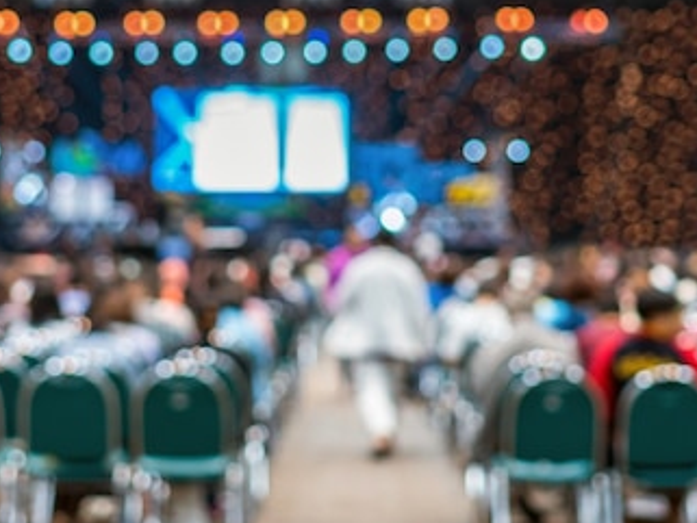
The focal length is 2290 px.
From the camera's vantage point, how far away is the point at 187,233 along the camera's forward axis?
2367 centimetres

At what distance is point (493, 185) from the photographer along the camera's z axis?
99.6ft

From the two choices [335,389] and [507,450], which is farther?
[335,389]

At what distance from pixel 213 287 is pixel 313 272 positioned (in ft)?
37.0

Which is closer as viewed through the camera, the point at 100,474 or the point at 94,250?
the point at 100,474

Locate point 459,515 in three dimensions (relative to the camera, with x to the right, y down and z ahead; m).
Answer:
(0.53, 1.22, 11.05)

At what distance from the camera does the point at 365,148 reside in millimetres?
30365

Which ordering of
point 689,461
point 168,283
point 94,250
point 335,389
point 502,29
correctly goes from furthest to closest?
point 502,29, point 94,250, point 335,389, point 168,283, point 689,461

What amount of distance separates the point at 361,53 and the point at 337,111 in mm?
1951

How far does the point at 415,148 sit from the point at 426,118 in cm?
63

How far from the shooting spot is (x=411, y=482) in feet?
41.0

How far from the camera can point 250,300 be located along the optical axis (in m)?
15.3

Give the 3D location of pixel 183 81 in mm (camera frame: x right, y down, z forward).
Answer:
(-2299, -2511, 31825)

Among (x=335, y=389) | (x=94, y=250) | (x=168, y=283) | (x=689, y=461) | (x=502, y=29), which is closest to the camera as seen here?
(x=689, y=461)

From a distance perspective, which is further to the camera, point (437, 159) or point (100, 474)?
point (437, 159)

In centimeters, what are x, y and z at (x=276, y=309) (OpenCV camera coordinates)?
(-53, 35, 1688)

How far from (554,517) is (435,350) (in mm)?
5859

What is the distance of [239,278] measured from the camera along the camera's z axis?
16301 mm

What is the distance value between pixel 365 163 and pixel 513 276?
1201 centimetres

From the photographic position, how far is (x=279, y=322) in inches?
627

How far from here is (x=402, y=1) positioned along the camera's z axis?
3032 cm

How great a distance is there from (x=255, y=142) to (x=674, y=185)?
256 inches

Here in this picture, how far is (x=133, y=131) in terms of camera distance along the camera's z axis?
31939 millimetres
